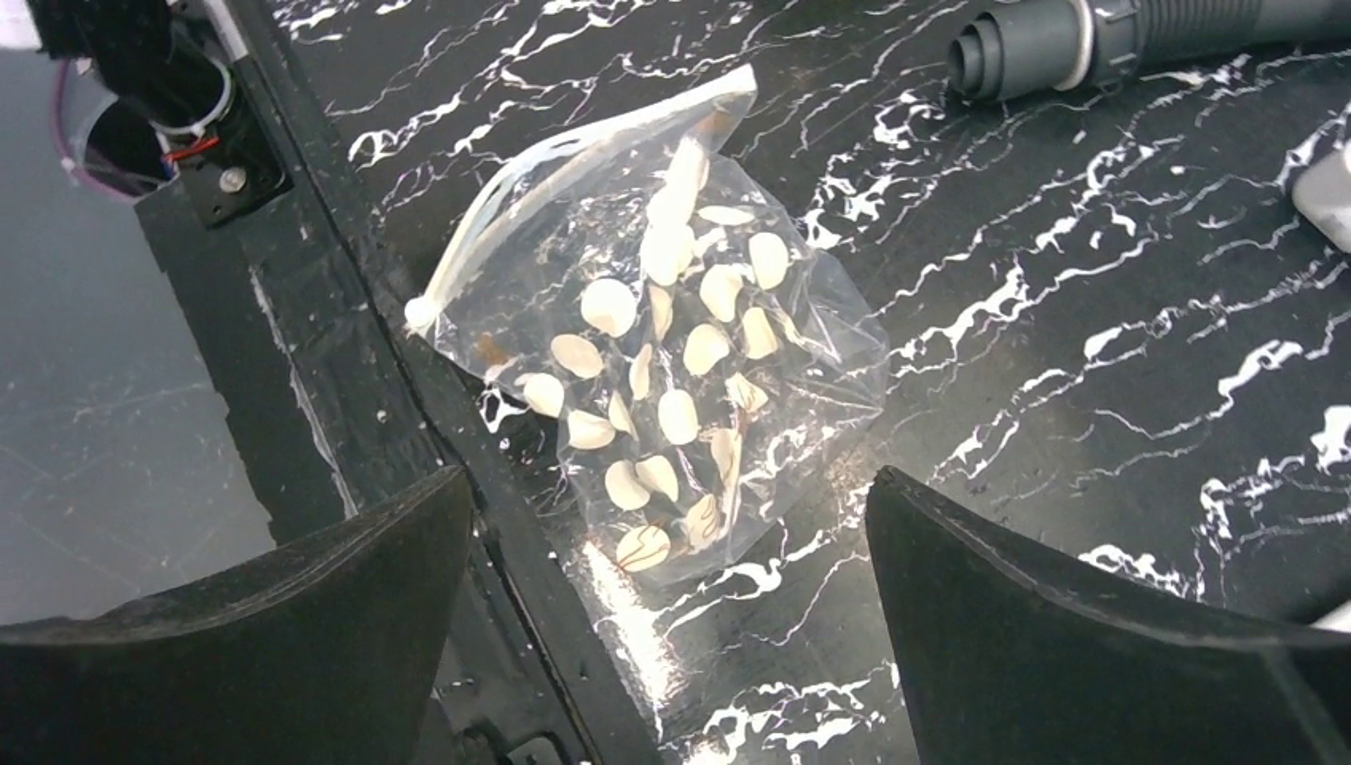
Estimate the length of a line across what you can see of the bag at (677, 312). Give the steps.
Real size: about 23.9 cm
Opposite edges: (535, 146), (820, 478)
Apparent size = sqrt((820 - 535)^2 + (478 - 146)^2) = 438 px
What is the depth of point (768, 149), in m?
0.45
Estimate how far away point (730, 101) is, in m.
0.39
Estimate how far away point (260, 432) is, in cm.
45.1
